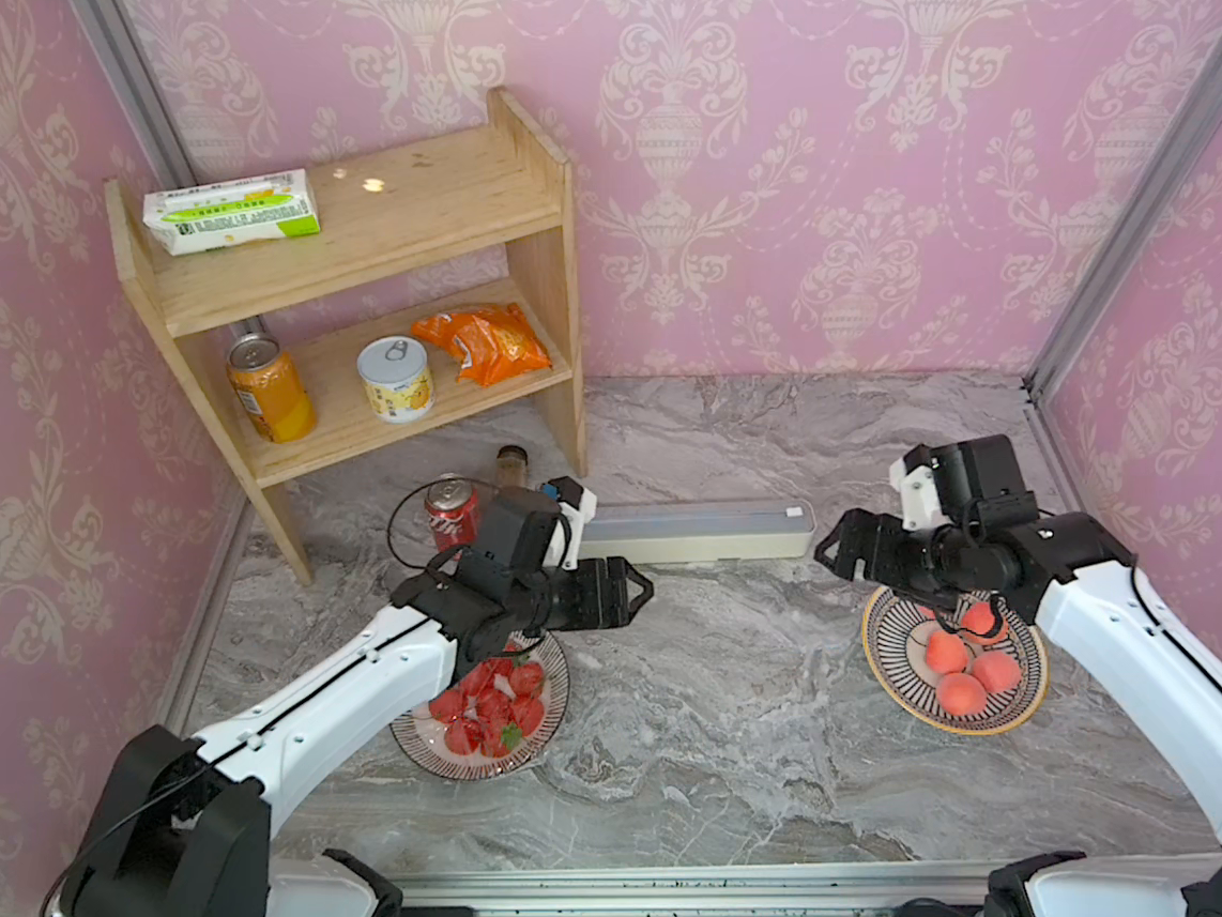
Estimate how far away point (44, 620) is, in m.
0.77
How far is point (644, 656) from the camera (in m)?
0.94
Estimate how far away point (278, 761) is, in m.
0.45
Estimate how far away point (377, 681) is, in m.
0.53
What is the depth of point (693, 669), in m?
0.94
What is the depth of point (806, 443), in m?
1.16
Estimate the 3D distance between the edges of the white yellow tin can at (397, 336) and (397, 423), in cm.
9.7
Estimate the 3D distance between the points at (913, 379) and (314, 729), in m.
1.04
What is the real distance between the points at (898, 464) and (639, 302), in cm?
49.2
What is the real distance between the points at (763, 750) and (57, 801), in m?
0.72
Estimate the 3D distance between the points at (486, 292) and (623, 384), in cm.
28.2
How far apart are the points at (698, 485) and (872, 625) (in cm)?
30.0
